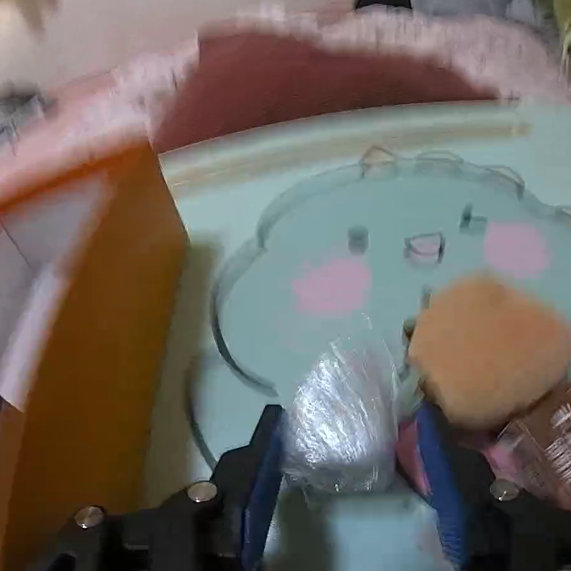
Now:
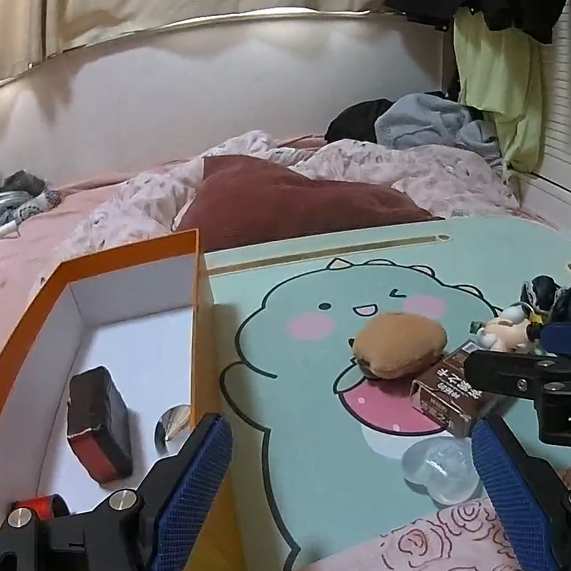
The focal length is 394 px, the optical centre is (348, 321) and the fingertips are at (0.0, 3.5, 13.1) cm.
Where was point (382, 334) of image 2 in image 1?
[464, 338]
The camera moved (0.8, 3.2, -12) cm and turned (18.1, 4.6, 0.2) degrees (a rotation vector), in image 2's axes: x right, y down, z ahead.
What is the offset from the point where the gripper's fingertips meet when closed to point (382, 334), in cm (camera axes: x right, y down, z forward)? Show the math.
Match in image 1: (464, 338)
Lens distortion: small
Without the rotation = (464, 338) rotated by (-18.1, -4.6, -0.2) degrees = (437, 467)
Parallax in y = 467 − 334 = 133 px
Pixels from centre = 467 − 321 = 146 px
Depth = (focal length × move down − pixels from centre × move ahead) ÷ parallax = (394 × 3.2 − 146 × (-12)) ÷ 133 = (1260.8 − (-1752)) ÷ 133 = 3012.8 ÷ 133 = 22.7 cm
Right of the camera = (x − centre x) × depth ÷ focal length = (382 − 348) × 22.7 ÷ 394 = 2.0 cm
Down from the camera = (y − centre y) × depth ÷ focal length = (334 − 321) × 22.7 ÷ 394 = 0.7 cm
Offset = (right, down, depth) − fingertips = (2.0, 0.7, 22.7) − (0.0, 3.5, 13.1) = (2.0, -2.8, 9.6) cm
Would the fingertips close on that exact spot? no
